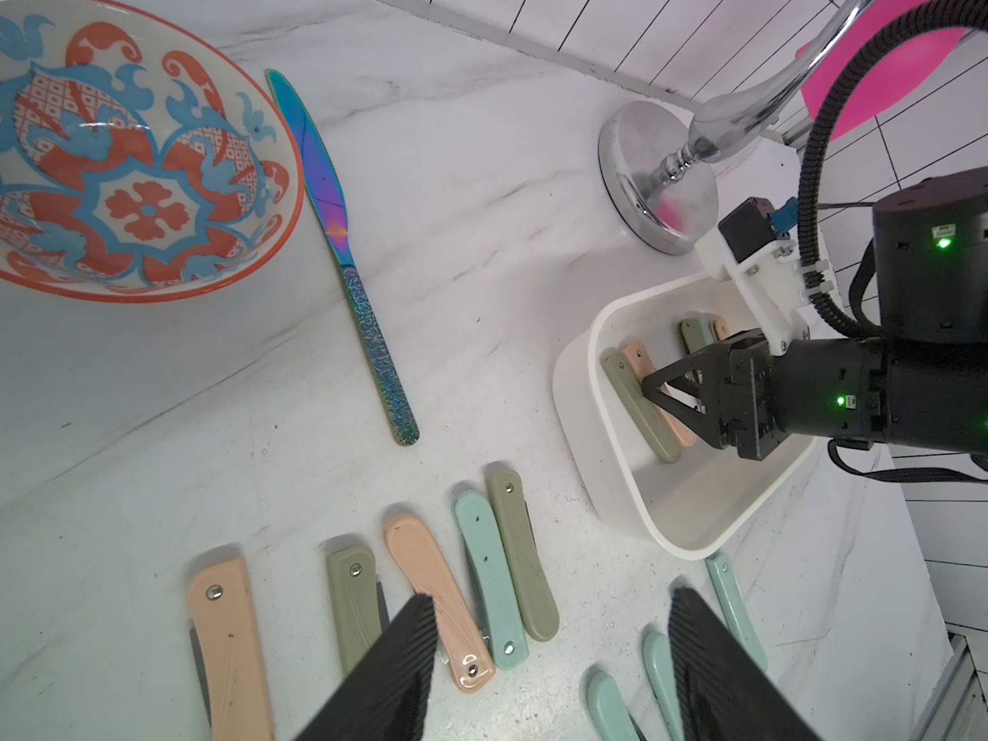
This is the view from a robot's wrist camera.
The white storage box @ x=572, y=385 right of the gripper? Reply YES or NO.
YES.
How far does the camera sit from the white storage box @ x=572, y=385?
0.269 m.
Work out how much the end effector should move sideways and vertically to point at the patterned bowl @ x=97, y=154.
0.200 m left / 0.086 m up.
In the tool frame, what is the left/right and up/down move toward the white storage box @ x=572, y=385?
0.023 m right / 0.041 m down.
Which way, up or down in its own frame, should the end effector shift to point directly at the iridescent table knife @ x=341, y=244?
Up.
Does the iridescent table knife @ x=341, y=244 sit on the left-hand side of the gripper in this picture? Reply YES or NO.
YES.
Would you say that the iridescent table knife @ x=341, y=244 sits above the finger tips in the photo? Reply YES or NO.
YES.
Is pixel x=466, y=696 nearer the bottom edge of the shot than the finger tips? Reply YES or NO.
YES.
